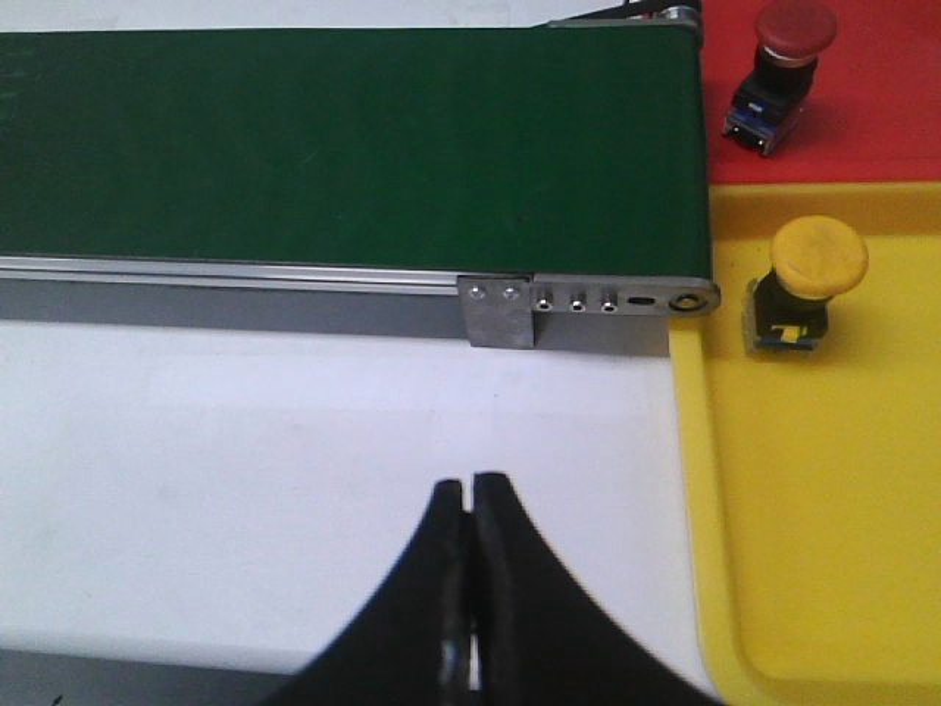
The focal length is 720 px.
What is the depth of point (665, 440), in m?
0.348
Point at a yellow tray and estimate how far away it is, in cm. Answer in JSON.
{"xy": [812, 449], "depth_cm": 33.6}
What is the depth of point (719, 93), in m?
0.435
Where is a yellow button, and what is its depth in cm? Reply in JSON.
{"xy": [818, 253], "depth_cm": 29.6}
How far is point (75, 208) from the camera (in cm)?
35.8
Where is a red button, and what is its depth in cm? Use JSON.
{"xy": [796, 28], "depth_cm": 35.0}
